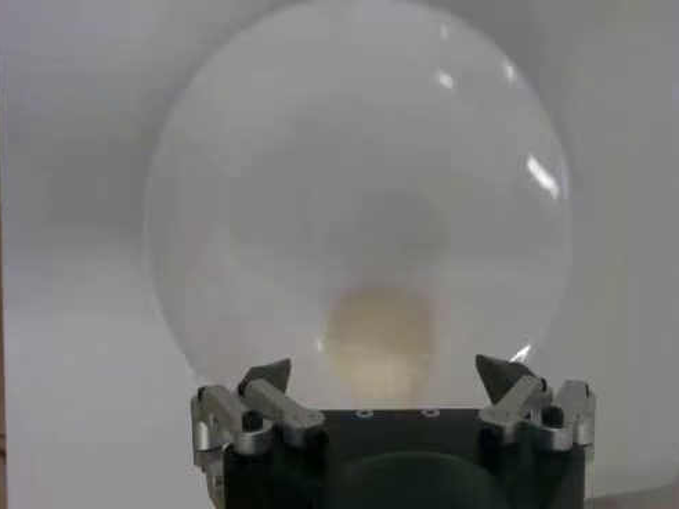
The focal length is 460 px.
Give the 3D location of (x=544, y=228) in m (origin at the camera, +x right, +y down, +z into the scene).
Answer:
(0.166, -0.021, 0.359)

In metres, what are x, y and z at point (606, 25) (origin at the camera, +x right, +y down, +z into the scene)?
(0.224, -0.192, 0.369)

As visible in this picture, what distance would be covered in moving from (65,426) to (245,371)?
0.394ft

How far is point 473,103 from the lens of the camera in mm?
334

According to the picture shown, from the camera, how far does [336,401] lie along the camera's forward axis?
340mm

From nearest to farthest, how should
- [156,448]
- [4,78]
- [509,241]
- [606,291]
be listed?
[4,78], [156,448], [509,241], [606,291]

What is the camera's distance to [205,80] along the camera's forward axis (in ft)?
0.928

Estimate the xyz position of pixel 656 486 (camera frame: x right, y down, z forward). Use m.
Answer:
(0.325, 0.237, 0.440)

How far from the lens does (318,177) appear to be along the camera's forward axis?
1.053 feet

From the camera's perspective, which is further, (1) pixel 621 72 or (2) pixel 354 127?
(1) pixel 621 72

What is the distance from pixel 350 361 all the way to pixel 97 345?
172mm

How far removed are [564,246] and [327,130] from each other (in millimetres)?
213

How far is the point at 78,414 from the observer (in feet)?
1.007

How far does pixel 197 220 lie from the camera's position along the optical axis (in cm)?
29.8

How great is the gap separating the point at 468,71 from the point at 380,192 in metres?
0.108

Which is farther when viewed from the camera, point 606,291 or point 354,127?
point 606,291

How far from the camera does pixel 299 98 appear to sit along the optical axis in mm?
307

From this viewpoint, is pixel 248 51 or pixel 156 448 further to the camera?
pixel 156 448

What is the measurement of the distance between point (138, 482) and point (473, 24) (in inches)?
16.22

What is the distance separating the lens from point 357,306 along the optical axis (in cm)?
33.8

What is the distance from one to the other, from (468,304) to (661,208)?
0.217 m

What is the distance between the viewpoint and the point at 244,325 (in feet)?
1.042

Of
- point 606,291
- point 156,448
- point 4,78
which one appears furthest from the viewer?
point 606,291
